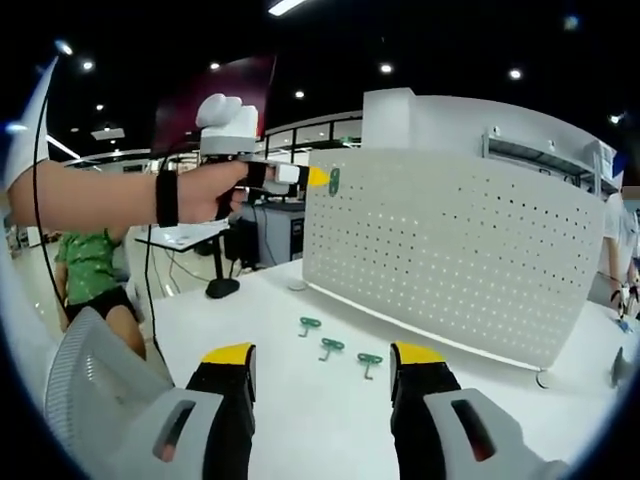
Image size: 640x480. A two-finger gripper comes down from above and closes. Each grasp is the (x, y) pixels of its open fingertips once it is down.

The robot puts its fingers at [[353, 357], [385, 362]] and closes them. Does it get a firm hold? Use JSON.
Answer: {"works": true}

